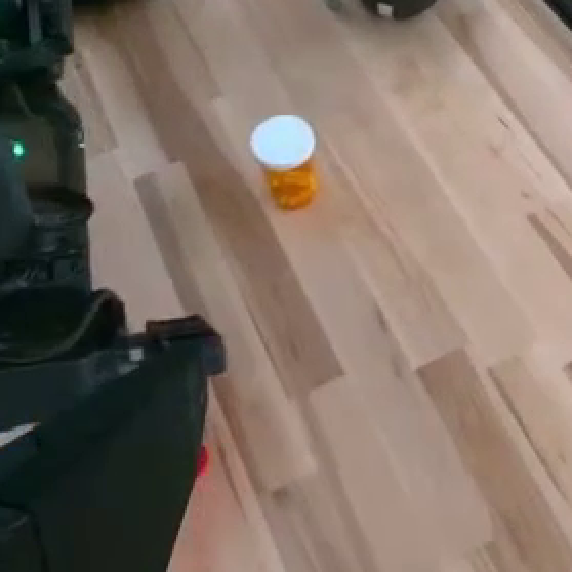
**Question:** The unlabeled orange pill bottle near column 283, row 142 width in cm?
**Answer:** about 3.8 cm

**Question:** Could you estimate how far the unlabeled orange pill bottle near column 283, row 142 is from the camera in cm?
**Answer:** about 47.8 cm

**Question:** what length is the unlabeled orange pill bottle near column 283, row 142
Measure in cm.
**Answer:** about 7.3 cm

